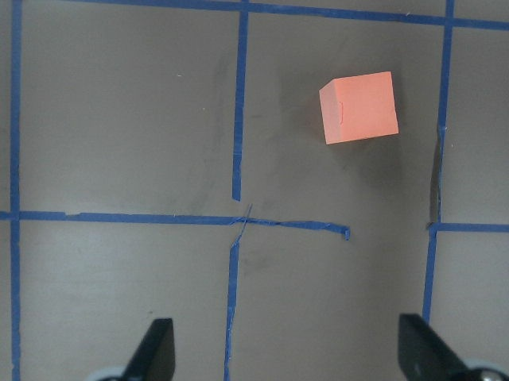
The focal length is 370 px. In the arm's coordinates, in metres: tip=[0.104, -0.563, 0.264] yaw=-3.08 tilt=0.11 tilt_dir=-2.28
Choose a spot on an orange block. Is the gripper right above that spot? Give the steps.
Orange block: pixel (358, 103)
Where the gripper would land: (250, 235)
Gap right in the picture ~ 0.106 m
Gap up in the picture ~ 0.139 m
Picture right, in the arm's axes = (cos(yaw), sin(yaw)) = (cos(-3.08), sin(-3.08)) = (-0.998, -0.062)
Picture up, in the arm's axes = (-sin(yaw), cos(yaw)) = (0.062, -0.998)
Move = gap right * picture right + gap up * picture up = 0.106 * (-0.998, -0.062) + 0.139 * (0.062, -0.998) = (-0.097, -0.145) m
New position = tip + move = (0.104, -0.563) + (-0.097, -0.145) = (0.007, -0.708) m
Length of the move = sqrt((-0.097)**2 + (-0.145)**2) = 0.174 m
Lined up (within 0.02 m)? 0.174 >= 0.02, so no
